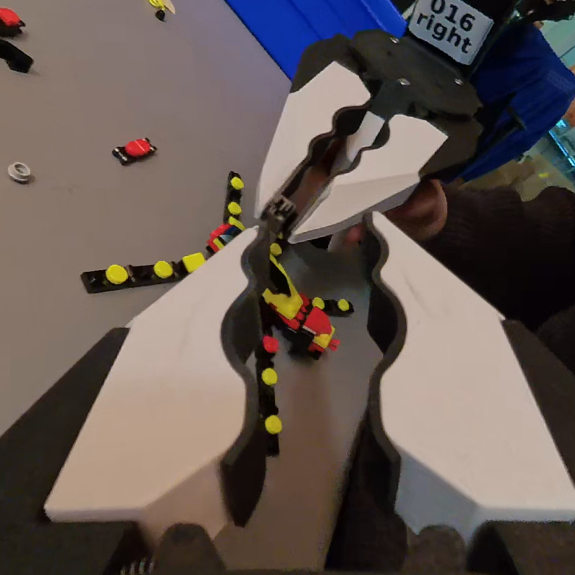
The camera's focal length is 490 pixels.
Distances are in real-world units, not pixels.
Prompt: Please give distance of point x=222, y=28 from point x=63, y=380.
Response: About 437 millimetres.

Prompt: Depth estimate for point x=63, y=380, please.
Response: About 85 millimetres.

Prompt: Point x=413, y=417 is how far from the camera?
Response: About 75 millimetres.

